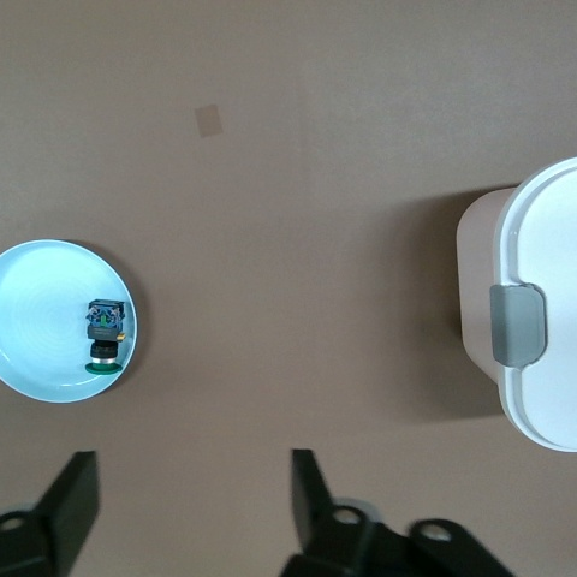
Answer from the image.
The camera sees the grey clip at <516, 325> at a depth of 0.358 metres.
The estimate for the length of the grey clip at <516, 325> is 0.067 metres.
